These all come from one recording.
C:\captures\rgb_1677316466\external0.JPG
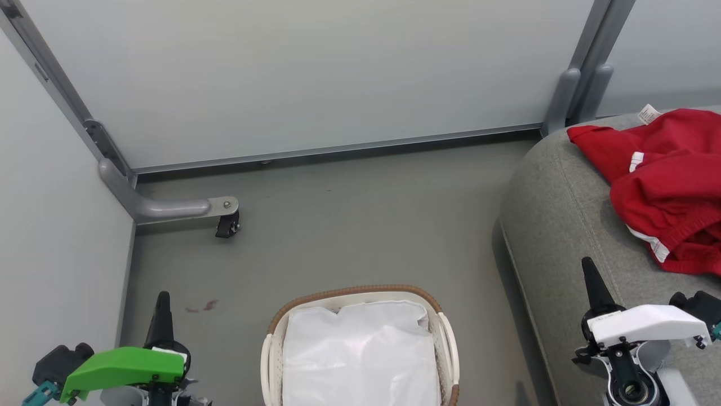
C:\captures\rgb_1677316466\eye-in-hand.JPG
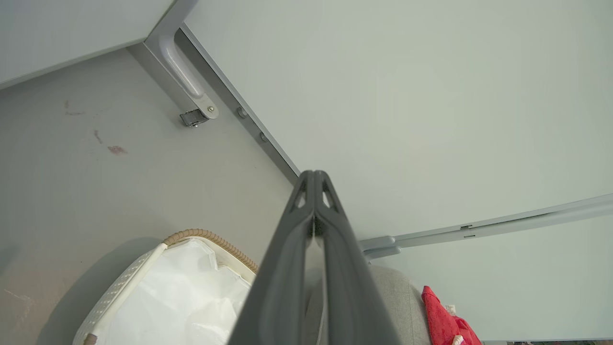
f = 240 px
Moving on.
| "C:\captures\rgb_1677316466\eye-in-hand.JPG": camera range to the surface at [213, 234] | 37.9 centimetres |
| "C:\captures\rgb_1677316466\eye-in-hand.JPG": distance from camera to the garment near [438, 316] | 51.5 centimetres |
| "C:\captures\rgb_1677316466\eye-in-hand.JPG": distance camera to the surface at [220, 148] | 63.6 centimetres |
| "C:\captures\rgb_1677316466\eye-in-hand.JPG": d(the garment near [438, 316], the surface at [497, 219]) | 40.8 centimetres |
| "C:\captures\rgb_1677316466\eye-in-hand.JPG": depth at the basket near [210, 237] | 37.5 centimetres |
